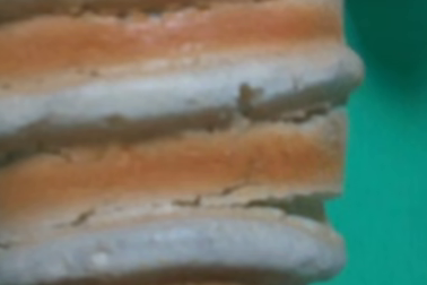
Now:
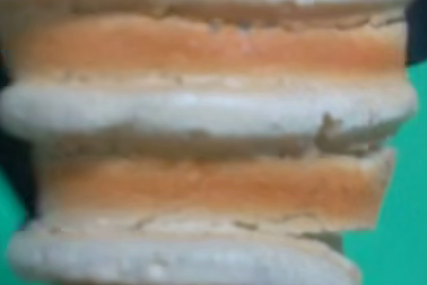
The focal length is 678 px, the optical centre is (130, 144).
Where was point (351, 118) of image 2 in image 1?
moved
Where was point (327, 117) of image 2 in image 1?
moved
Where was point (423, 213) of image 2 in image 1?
out of view
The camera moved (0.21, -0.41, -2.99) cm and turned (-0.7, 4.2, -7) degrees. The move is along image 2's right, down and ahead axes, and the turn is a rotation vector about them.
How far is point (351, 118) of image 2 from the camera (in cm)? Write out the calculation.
Match in image 1: it moved, so can't triangulate
Depth by eye ≈ 8.5 cm
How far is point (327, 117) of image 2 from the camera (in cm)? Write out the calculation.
Match in image 1: it moved, so can't triangulate
Depth by eye ≈ 8.4 cm
